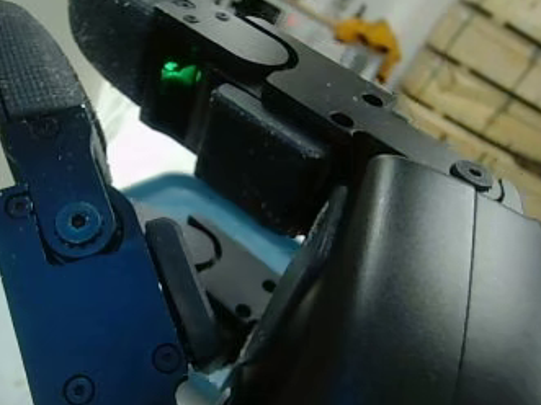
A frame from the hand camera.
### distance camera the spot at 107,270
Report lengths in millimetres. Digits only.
70

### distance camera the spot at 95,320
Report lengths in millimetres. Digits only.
68

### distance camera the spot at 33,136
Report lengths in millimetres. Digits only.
73

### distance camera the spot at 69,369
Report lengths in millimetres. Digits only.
66

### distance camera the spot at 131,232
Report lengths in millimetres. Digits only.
72

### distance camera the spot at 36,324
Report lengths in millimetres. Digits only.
66

